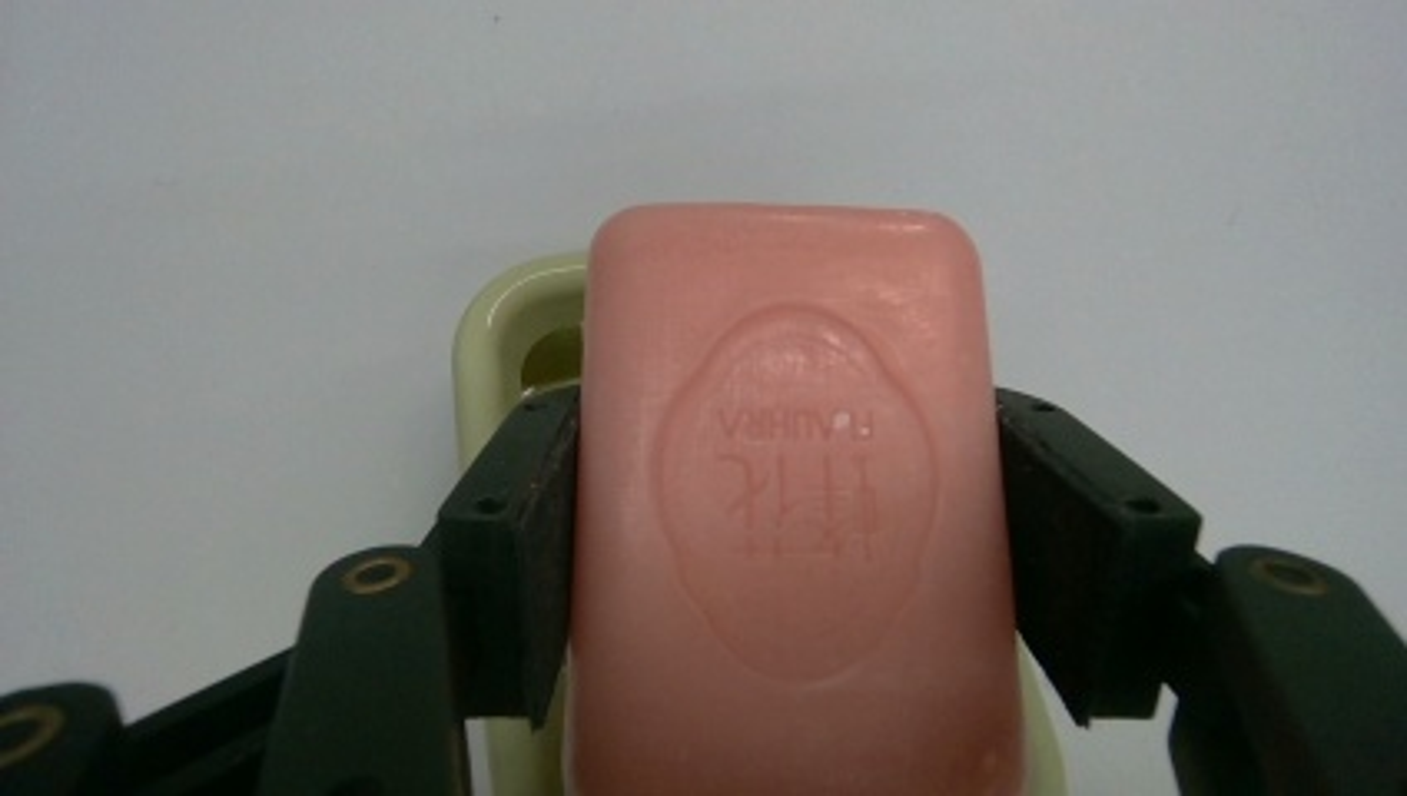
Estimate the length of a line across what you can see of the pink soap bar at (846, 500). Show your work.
Actual size: about 4.4 cm
Opposite edges: (579, 500), (1000, 500)
Size in pixels = 1000 - 579 = 421 px
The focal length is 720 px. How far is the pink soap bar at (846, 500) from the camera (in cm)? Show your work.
Distance = focal length * actual size / size in pixels = 720 * 4.4 / 421 = 7.5 cm
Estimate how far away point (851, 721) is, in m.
0.07
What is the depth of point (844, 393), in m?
0.07
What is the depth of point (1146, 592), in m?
0.07
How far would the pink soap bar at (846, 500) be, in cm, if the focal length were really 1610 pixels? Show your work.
Distance = focal length * actual size / size in pixels = 1610 * 4.4 / 421 = 16.8 cm
